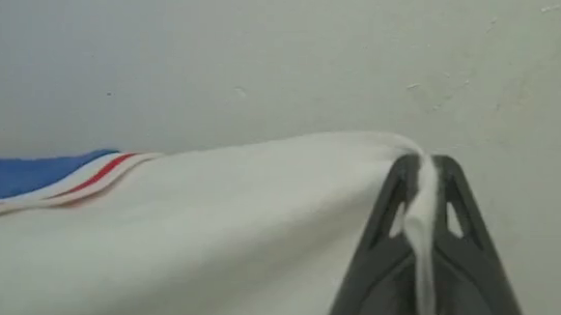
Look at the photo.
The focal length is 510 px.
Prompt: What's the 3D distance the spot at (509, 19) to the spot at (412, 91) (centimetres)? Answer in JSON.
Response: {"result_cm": 4.4}

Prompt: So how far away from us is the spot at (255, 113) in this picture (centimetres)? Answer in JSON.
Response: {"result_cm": 20.1}

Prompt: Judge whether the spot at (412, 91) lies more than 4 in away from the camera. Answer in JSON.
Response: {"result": true}

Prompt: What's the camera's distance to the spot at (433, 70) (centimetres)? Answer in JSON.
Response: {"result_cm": 17.7}

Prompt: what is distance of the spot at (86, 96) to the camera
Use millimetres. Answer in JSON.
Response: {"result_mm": 214}

